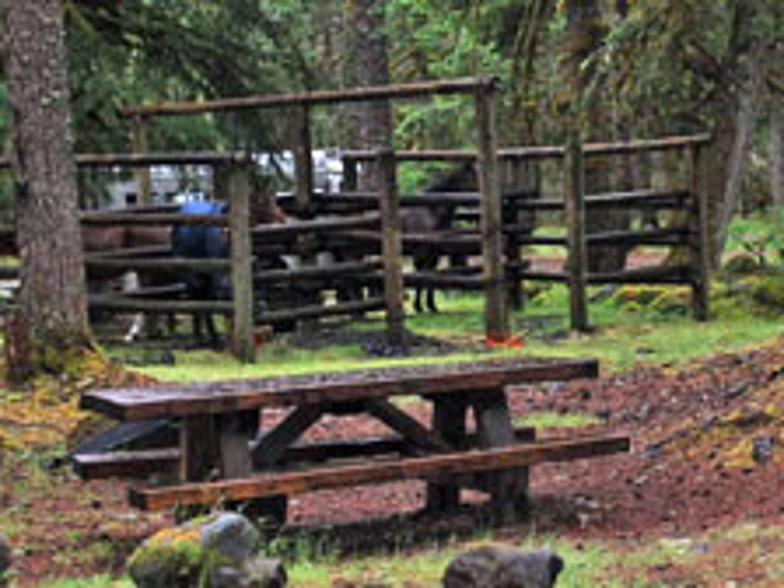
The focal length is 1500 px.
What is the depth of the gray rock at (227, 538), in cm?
591.2
